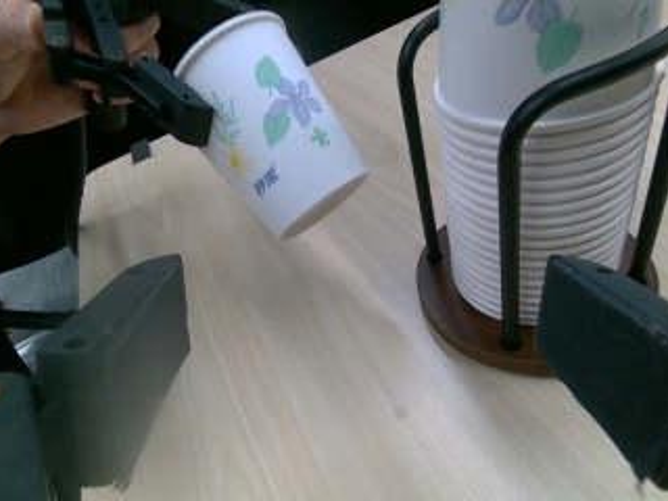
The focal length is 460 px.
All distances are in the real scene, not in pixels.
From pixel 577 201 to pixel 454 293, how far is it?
82 millimetres

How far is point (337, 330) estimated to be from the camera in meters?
0.243

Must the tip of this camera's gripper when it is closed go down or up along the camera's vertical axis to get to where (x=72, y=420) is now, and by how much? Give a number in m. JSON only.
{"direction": "down", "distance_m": 0.018}

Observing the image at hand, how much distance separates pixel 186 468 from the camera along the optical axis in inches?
8.22

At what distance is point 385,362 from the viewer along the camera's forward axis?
22.3 centimetres

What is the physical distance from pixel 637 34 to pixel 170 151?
1.380 feet

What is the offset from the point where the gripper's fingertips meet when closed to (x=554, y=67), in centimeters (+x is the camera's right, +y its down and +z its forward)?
(5.7, -5.8, 1.7)

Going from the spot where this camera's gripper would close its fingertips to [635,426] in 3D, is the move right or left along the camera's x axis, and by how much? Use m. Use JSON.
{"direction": "right", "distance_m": 0.042}

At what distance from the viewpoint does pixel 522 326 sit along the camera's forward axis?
0.660 feet

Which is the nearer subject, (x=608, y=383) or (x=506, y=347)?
(x=608, y=383)

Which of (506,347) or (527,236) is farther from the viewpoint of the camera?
(506,347)

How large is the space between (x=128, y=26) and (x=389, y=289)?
7.72 inches

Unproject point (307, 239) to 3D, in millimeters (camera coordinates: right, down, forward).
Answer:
(-18, -8, 303)

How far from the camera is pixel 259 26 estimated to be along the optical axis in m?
0.187

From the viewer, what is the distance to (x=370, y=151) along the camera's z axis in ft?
1.175

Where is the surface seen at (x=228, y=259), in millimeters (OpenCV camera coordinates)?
(-73, 6, 311)

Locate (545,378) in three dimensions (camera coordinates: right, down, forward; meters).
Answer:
(0.091, 0.055, 0.196)

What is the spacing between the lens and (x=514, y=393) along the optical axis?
195 mm

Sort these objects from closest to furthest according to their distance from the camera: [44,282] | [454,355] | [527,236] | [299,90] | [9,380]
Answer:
[9,380] < [527,236] < [299,90] < [454,355] < [44,282]

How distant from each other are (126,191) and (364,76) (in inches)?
10.27

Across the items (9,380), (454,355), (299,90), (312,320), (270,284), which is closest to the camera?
(9,380)

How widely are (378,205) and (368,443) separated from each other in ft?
0.527

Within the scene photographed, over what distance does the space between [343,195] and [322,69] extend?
34.4 cm

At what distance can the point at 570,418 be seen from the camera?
0.182 m

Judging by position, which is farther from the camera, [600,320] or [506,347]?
[506,347]

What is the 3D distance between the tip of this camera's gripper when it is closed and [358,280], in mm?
153

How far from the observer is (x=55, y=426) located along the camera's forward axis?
62 mm
